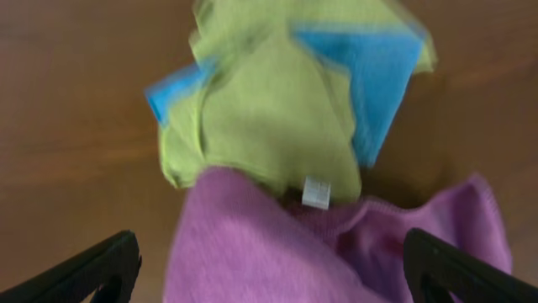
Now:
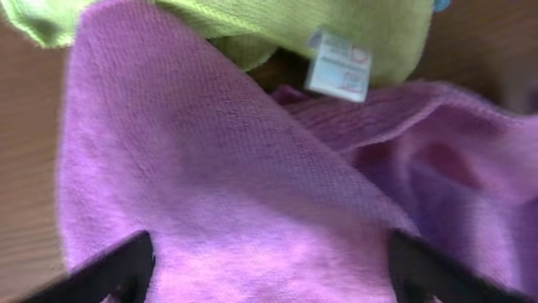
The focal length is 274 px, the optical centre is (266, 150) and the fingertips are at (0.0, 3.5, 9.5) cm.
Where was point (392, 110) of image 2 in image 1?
[347, 215]
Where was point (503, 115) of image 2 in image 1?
[399, 212]
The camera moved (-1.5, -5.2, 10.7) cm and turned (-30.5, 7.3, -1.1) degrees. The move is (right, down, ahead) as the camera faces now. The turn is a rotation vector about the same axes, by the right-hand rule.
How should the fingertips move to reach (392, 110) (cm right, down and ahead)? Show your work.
In image 1: (347, 215)
Lens distortion: small
With the camera's turn undone = (347, 215) rotated by (30.5, -7.3, 1.1) degrees = (311, 67)
Parallax in x = 311 - 392 = -81 px
Pixels from centre = 311 - 266 = 45 px
Depth = (focal length * move right - pixels from centre * move ahead) / parallax = (274 * (-1.5) - 45 * 10.7) / (-81) = (-411 - 481.5) / (-81) = -892.5 / (-81) = 11.0 cm
Right of the camera = (x - centre x) * depth / focal length = (392 - 266) * 11.0 / 274 = 5.1 cm
Down from the camera = (y - centre y) * depth / focal length = (110 - 150) * 11.0 / 274 = -1.6 cm
Offset = (right, down, depth) - fingertips = (5.1, -1.6, 11.0) - (0.0, 3.5, 9.5) = (5.1, -5.1, 1.5) cm
Between the fingers? no
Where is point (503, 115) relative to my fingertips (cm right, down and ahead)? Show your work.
In image 1: (399, 212)
Lens distortion: small
With the camera's turn undone = (399, 212) rotated by (30.5, -7.3, 1.1) degrees = (360, 65)
Parallax in x = 360 - 503 = -143 px
Pixels from centre = 360 - 266 = 94 px
Depth = (focal length * move right - pixels from centre * move ahead) / parallax = (274 * (-1.5) - 94 * 10.7) / (-143) = (-411 - 1005.8) / (-143) = -1416.8 / (-143) = 9.9 cm
Right of the camera = (x - centre x) * depth / focal length = (503 - 266) * 9.9 / 274 = 8.6 cm
Down from the camera = (y - centre y) * depth / focal length = (115 - 150) * 9.9 / 274 = -1.3 cm
Offset = (right, down, depth) - fingertips = (8.6, -1.3, 9.9) - (0.0, 3.5, 9.5) = (8.6, -4.8, 0.4) cm
Between the fingers? no
